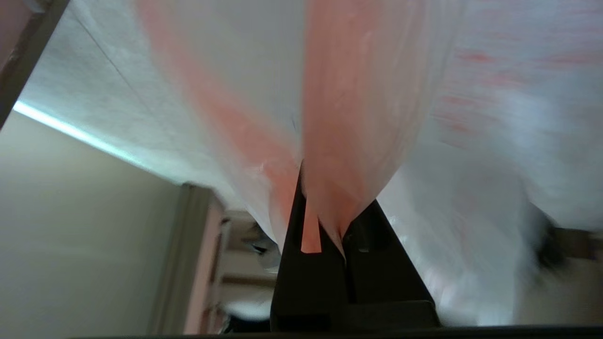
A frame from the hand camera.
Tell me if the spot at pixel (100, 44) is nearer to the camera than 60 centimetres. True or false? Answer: True
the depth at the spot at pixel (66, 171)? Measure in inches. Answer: 27.2 inches
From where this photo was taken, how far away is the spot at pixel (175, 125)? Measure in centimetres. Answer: 63.7 centimetres
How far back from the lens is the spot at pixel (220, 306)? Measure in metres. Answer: 1.426 metres
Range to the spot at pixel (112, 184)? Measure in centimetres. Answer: 78.7 centimetres
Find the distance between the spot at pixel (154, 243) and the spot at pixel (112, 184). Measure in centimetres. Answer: 23.1 centimetres
